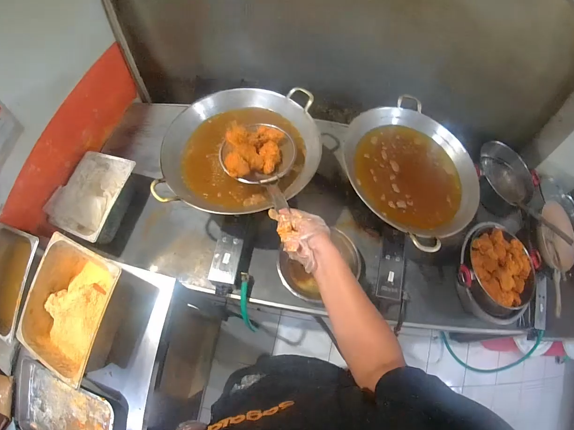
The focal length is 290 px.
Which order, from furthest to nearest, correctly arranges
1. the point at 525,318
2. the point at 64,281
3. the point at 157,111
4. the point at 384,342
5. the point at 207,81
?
1. the point at 207,81
2. the point at 157,111
3. the point at 525,318
4. the point at 64,281
5. the point at 384,342

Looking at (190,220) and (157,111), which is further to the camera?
(157,111)

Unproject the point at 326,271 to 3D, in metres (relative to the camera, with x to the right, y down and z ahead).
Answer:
(0.068, 0.096, 0.486)

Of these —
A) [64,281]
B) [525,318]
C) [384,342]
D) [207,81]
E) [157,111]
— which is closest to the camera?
[384,342]

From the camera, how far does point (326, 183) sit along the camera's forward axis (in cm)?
108.3

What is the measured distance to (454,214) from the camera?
2.633 ft

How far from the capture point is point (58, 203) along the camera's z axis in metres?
0.830

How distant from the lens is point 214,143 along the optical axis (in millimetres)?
882

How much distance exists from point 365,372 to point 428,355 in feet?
4.460

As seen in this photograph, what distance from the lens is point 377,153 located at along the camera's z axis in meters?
0.876

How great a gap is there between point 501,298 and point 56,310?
1.337 meters

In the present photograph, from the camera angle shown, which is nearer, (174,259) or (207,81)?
(174,259)

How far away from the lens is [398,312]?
847mm

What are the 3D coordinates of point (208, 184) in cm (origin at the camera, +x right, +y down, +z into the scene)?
(-22.4, -8.9, 80.6)

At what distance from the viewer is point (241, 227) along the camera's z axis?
3.074ft

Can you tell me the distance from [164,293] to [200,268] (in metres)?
0.242

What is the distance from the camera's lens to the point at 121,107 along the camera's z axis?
1.158m

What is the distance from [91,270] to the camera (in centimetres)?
68.2

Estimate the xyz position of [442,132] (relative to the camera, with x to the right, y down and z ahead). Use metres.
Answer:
(0.538, -0.292, 0.873)

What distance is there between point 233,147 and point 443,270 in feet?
2.697

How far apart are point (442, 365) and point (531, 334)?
719mm

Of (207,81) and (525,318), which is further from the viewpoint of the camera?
(207,81)

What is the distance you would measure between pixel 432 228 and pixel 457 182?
0.240 meters
